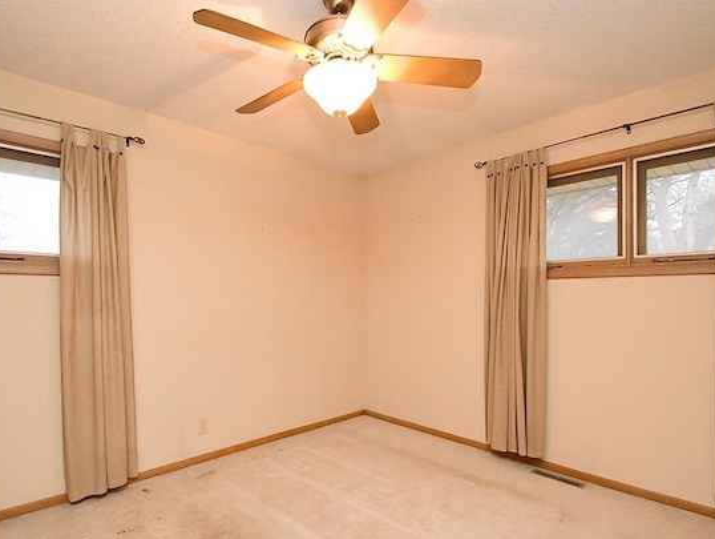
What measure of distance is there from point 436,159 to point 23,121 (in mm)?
3071

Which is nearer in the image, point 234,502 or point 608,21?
point 608,21

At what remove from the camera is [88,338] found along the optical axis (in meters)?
2.47

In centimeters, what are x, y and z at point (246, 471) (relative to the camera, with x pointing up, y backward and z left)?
(-147, -285, 81)

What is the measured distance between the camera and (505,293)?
10.4 feet

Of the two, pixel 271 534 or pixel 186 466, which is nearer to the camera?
pixel 271 534

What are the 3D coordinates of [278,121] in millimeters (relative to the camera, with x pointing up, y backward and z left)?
(1101, -3086, 599)

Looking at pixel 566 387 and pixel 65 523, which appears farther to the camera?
pixel 566 387

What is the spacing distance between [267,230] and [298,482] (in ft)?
6.73

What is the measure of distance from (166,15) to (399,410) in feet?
11.7

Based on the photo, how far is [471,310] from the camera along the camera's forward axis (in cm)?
351

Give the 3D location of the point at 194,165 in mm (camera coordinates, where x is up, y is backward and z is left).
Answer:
(797, -3150, 1267)

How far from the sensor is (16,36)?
6.72 feet

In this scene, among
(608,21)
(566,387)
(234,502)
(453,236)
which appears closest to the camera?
(608,21)

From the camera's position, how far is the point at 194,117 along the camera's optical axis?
300 cm

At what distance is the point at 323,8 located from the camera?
1.91m

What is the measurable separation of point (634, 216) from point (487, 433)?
75.5 inches

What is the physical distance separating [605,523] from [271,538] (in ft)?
6.03

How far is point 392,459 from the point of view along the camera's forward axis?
310cm

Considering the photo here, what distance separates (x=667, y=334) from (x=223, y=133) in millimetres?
3437

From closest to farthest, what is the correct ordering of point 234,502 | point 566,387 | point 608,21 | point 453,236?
1. point 608,21
2. point 234,502
3. point 566,387
4. point 453,236

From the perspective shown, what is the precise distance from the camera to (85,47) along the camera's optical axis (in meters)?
2.14

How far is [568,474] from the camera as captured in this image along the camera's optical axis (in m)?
2.84
